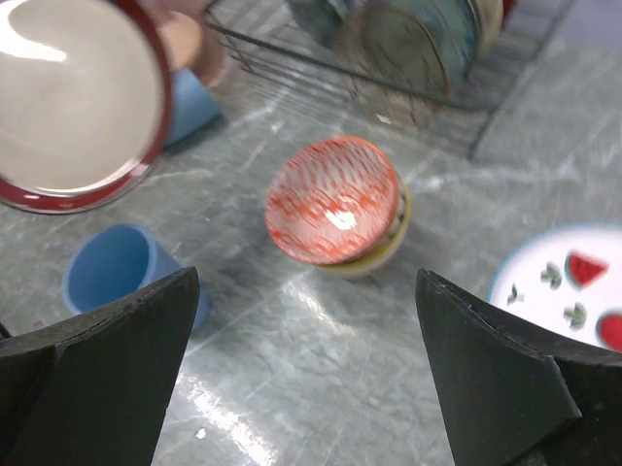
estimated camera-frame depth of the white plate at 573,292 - 35.3 cm
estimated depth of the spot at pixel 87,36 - 32.0 cm
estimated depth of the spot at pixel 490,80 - 48.0 cm
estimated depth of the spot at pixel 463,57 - 41.2 cm
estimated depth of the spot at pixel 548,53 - 49.3 cm
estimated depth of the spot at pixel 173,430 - 37.8 cm
